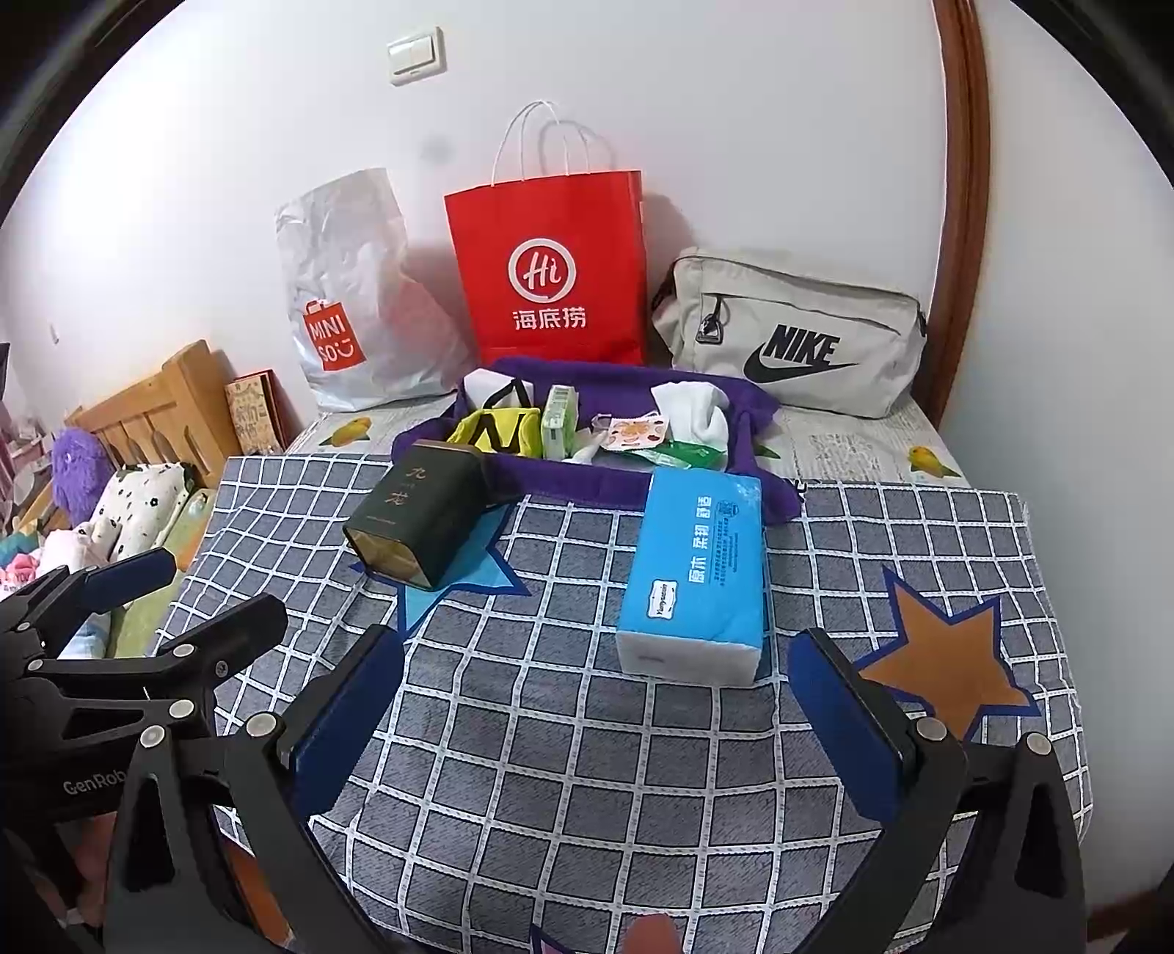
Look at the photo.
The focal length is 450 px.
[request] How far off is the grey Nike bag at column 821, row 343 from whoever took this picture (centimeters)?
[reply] about 47 cm
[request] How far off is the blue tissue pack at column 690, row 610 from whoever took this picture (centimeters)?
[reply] about 26 cm
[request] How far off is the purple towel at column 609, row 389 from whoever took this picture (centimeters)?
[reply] about 56 cm
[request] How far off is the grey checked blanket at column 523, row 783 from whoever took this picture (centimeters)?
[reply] about 24 cm
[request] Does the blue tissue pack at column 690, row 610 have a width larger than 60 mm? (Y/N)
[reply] Y
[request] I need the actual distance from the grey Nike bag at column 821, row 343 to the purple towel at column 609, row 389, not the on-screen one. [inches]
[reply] about 11 in
